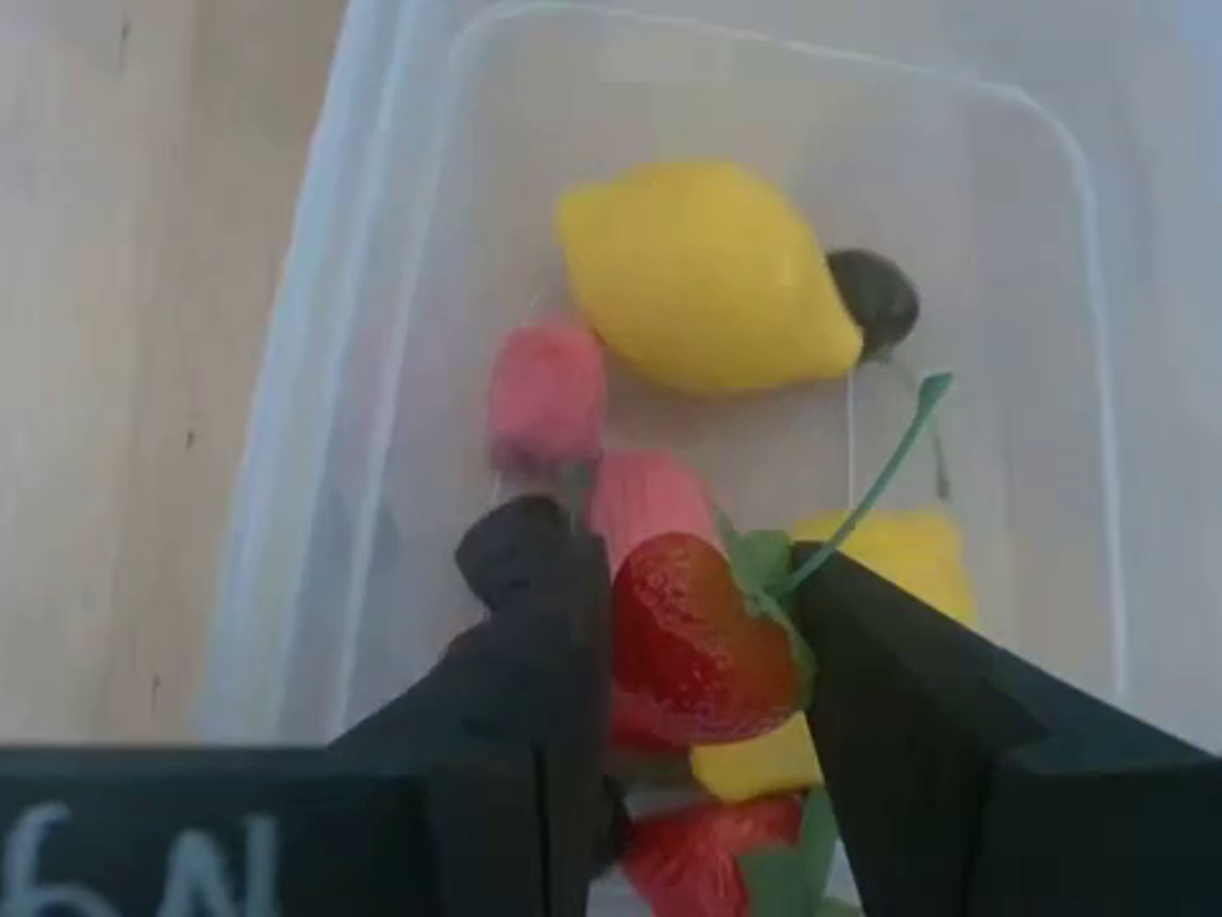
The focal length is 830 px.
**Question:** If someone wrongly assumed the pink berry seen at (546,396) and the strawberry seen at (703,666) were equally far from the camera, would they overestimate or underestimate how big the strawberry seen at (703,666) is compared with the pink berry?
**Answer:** Overestimate.

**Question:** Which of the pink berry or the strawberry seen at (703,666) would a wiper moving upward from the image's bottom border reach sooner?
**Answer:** The strawberry.

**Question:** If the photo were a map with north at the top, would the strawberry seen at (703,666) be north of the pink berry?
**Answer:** No.

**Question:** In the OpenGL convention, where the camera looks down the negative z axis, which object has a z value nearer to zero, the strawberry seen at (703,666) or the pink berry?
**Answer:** The strawberry.

